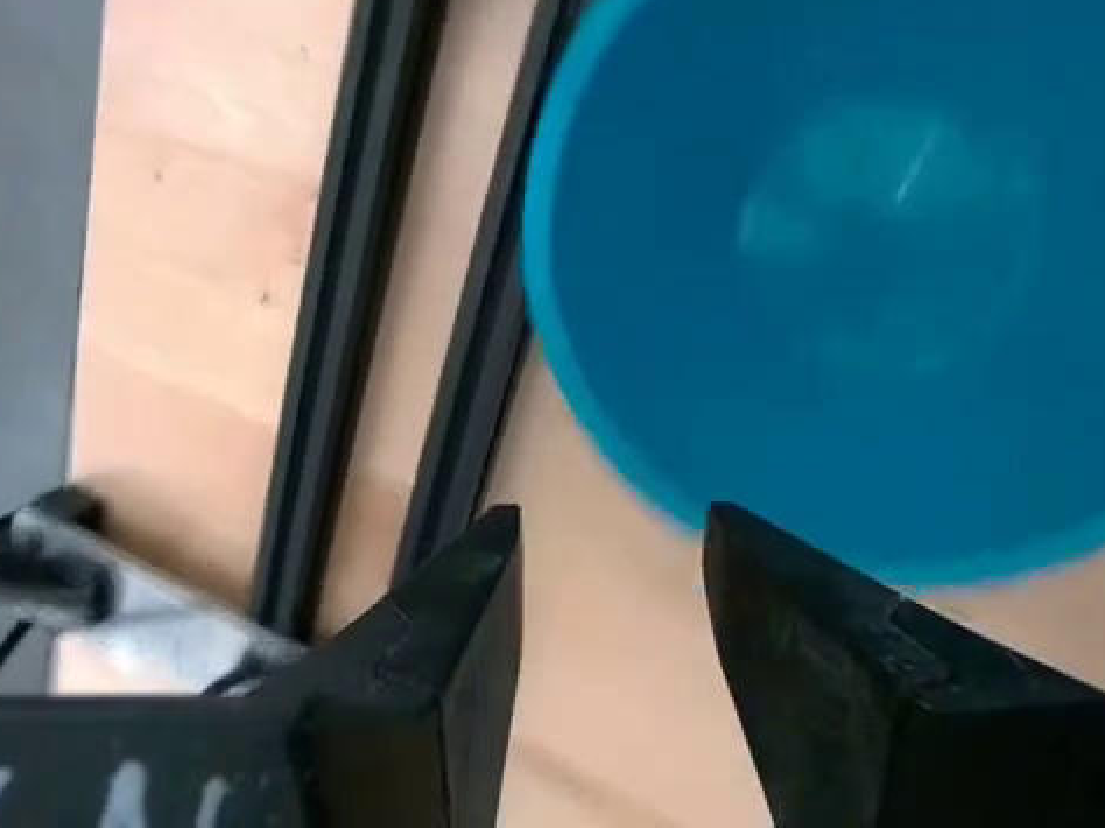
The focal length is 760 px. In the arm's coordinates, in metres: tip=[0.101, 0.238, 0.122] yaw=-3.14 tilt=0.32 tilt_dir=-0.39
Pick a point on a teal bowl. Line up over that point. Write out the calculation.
Teal bowl: at (917, 246)
Going straight down, the gripper lands at: (690, 418)
Gap right in the picture ~ 0.055 m
Gap up in the picture ~ 0.042 m
Picture right, in the arm's axes = (cos(yaw), sin(yaw)) = (cos(-3.14), sin(-3.14)) = (-1.000, -0.002)
Picture up, in the arm's axes = (-sin(yaw), cos(yaw)) = (0.002, -1.000)
Move = gap right * picture right + gap up * picture up = 0.055 * (-1.000, -0.002) + 0.042 * (0.002, -1.000) = (-0.055, -0.042) m
Target = tip + move = (0.101, 0.238) + (-0.055, -0.042) = (0.046, 0.196) m
Length of the move = sqrt((-0.055)**2 + (-0.042)**2) = 0.069 m
Lined up before moving (within 0.02 m)? 0.069 >= 0.02, so no
